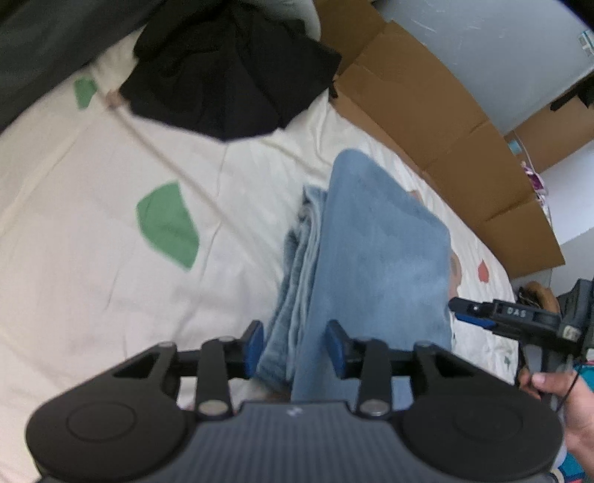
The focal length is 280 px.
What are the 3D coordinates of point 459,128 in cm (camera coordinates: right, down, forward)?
(37.2, -32.2, 50.5)

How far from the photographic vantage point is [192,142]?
0.250 m

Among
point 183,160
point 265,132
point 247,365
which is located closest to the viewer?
point 247,365

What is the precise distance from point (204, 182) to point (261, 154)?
0.082 meters

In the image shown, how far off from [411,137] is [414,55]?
207mm

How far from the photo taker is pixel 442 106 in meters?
0.492

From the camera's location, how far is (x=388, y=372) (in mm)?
76

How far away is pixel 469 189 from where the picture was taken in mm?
567

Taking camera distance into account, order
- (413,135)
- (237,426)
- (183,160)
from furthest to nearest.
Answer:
(413,135), (183,160), (237,426)

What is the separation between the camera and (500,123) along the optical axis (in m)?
0.460

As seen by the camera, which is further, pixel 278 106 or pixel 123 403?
pixel 278 106

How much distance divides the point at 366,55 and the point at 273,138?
41.5 cm

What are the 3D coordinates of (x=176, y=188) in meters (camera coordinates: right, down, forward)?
(-0.110, -0.071, 0.227)

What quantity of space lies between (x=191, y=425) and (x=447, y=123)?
69.8 cm

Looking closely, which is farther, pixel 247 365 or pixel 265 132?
pixel 265 132

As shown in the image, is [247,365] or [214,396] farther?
[247,365]

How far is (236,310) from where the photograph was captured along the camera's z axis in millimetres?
227

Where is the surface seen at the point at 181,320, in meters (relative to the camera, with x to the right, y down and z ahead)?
(-0.090, 0.040, 0.200)

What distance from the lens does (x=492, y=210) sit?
0.561 meters

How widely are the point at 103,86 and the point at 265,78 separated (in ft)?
0.626

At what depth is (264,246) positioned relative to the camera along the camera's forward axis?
0.261 m

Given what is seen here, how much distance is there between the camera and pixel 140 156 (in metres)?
0.217

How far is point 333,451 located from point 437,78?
26.84 inches
